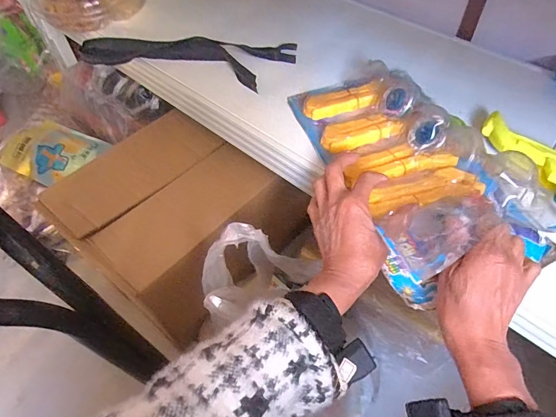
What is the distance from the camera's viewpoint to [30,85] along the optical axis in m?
1.037

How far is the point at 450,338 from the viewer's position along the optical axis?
0.310 metres

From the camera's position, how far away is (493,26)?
23.85 inches

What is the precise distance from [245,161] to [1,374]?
1.842 ft

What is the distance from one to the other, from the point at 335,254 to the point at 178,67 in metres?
0.415

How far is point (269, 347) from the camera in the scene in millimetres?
296

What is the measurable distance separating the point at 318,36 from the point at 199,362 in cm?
56.0

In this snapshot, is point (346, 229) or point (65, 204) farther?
point (65, 204)

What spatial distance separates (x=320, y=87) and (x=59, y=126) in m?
0.612

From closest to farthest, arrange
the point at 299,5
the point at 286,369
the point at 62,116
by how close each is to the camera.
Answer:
the point at 286,369, the point at 299,5, the point at 62,116

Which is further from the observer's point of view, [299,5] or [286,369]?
[299,5]

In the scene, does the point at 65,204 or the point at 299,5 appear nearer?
the point at 65,204

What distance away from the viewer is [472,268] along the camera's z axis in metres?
0.317

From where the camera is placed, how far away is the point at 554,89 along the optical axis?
544 mm

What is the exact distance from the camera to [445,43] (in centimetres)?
63.9

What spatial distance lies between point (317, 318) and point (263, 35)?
20.40 inches

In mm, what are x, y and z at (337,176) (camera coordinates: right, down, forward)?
(63, -34, 398)

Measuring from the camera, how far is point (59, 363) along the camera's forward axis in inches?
26.65

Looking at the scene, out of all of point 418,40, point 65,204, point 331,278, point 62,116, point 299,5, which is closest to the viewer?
point 331,278

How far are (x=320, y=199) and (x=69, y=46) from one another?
2.402 ft

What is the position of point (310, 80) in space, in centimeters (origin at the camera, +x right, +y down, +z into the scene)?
(4.9, -19.3, 56.7)

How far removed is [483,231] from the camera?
337 mm

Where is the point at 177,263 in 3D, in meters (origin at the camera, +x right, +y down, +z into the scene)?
(-0.136, 0.075, 0.509)
